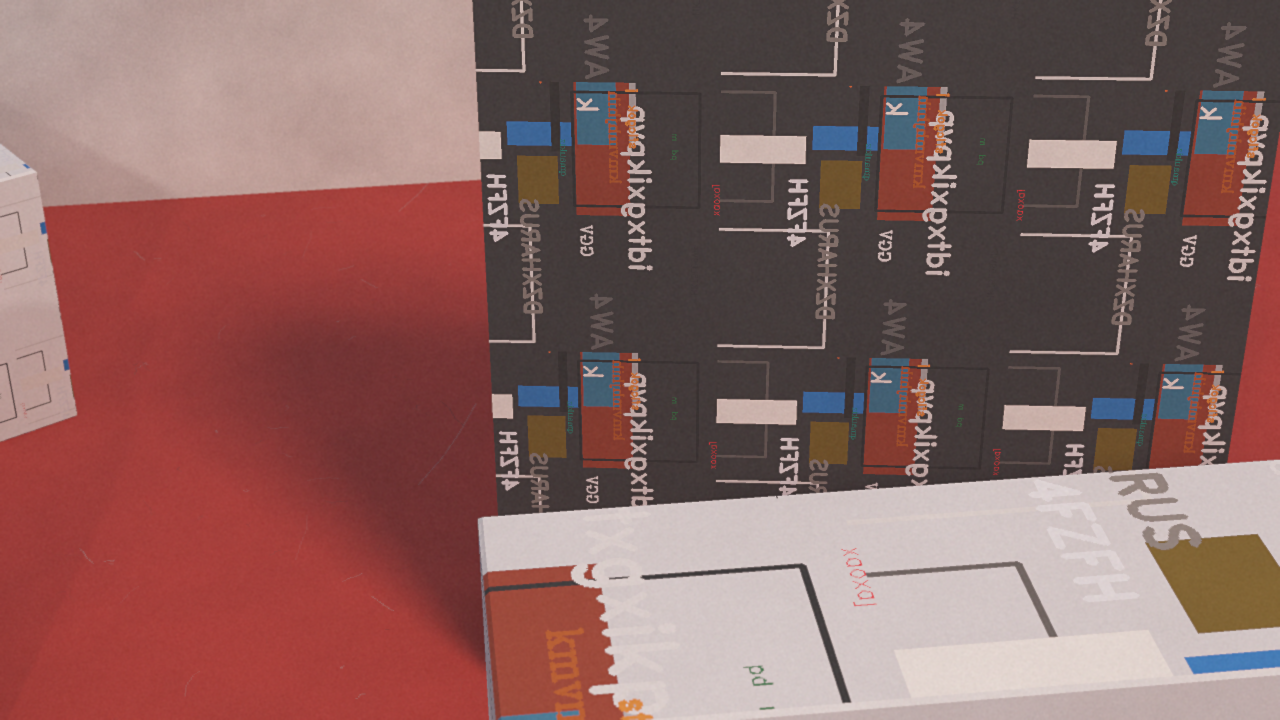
**Question:** Which one is closer to the lens, the point at (837, 481) or the point at (1084, 691), in this image?
**Answer:** The point at (1084, 691).

**Question:** How far does the point at (730, 263) lie from the point of view of this shot? Measure in cm.
**Answer:** 54.9cm.

**Question:** The point at (300, 710) and the point at (440, 285): which one is nearer to the camera?
**Answer:** The point at (300, 710).

**Question:** Tell me the distance from the viewpoint to the point at (527, 291). Measure in cm.
**Answer:** 55.7cm.

**Question:** Give me the depth of the point at (1149, 456). Measure in cm.
**Answer:** 57.2cm.

